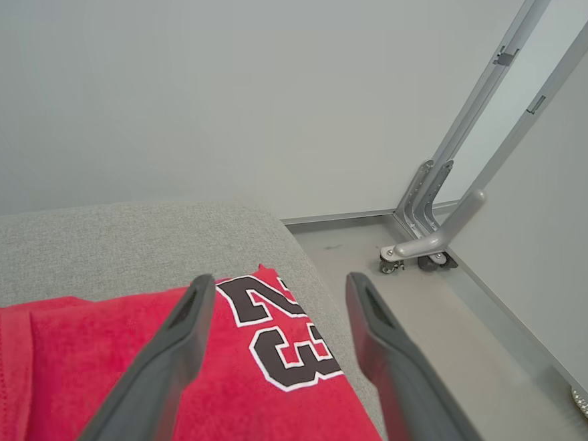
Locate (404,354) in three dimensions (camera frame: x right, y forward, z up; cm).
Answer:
(2.5, 7.4, -3.0)

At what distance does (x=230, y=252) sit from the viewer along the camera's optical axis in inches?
11.93

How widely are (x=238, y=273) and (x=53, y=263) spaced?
5.84 inches

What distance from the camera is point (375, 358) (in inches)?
3.09

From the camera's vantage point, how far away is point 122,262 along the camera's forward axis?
0.265 meters

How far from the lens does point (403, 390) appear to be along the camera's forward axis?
0.216ft

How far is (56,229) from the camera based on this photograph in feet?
0.923

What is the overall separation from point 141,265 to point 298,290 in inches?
5.29

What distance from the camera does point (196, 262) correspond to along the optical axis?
11.09 inches

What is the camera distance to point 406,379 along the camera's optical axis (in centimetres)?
6.8

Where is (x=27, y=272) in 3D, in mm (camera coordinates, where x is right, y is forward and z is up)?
(-206, 236, -40)

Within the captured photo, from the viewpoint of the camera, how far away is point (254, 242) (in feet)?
1.059

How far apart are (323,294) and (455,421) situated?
22.9cm

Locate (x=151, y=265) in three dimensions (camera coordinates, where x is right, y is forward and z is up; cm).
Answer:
(-12.1, 26.9, -3.8)

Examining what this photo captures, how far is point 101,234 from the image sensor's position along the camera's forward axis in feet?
0.941
